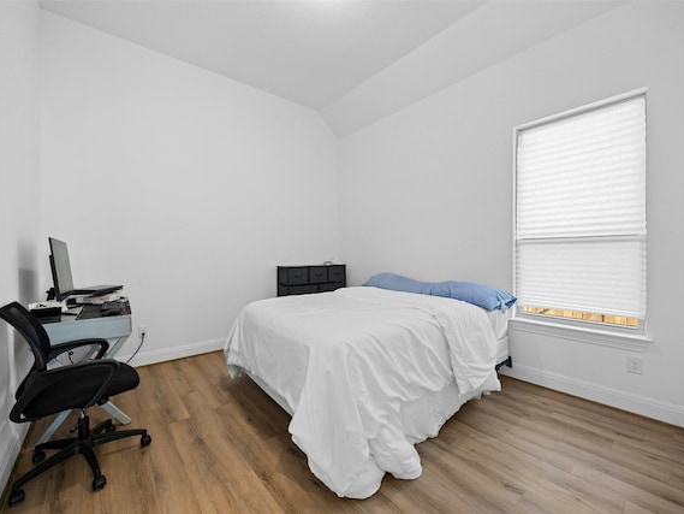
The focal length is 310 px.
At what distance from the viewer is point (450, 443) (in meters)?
1.88

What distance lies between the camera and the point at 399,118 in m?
3.91

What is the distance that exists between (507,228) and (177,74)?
3870mm

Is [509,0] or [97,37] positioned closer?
[509,0]

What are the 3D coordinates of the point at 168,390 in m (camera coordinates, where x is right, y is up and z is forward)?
(-1.50, -1.15, 2.64)

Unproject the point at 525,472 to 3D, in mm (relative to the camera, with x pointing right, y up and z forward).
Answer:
(986, -1154, 1634)

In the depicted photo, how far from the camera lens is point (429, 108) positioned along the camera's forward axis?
11.6 feet

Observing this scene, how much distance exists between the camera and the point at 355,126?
452 centimetres

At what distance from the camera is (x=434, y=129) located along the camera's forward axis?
351 centimetres

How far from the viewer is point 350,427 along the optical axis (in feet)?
4.81

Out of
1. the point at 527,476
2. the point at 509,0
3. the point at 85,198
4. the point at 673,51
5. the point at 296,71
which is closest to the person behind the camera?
the point at 527,476

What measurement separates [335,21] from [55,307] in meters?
3.20

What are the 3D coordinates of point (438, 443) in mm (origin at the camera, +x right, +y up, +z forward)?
(594, -1152, 1885)

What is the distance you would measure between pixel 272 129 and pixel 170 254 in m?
2.10

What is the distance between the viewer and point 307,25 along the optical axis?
9.49ft

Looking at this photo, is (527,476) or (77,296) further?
(77,296)

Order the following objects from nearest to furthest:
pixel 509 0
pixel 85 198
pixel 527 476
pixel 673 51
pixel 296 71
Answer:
pixel 527 476 < pixel 673 51 < pixel 509 0 < pixel 85 198 < pixel 296 71

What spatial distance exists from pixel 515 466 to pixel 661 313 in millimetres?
1512

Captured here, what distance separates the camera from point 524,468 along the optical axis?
1.66m

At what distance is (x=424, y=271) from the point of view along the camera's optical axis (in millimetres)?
3633

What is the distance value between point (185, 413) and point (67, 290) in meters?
1.27

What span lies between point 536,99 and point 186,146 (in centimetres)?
356

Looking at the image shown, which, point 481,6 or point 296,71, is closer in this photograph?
point 481,6
